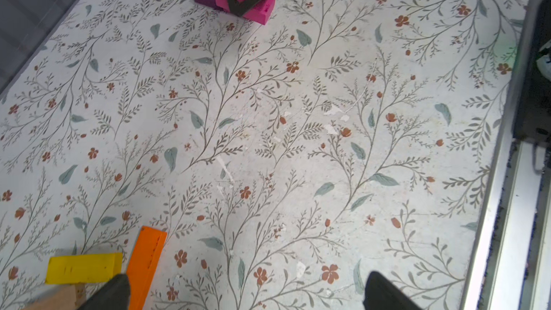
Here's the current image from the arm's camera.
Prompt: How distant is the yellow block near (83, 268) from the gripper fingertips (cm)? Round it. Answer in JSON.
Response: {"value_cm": 28}

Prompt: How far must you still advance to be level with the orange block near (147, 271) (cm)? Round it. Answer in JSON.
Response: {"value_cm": 12}

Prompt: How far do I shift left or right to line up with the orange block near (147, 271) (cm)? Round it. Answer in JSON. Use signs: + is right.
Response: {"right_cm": -11}

